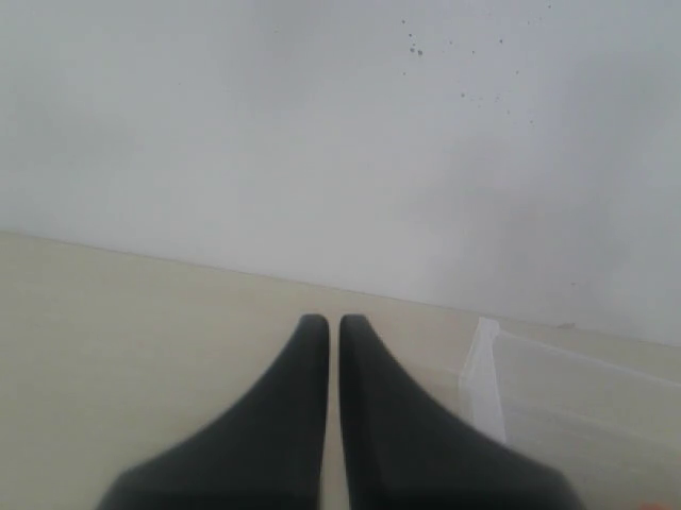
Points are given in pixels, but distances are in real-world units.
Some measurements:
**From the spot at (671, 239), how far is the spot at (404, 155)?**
around 0.272 m

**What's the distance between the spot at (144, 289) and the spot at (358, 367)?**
around 0.554 m

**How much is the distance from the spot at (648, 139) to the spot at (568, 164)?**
around 0.068 m

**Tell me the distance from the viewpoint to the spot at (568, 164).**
around 0.500 m

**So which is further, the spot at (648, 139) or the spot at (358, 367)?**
the spot at (648, 139)

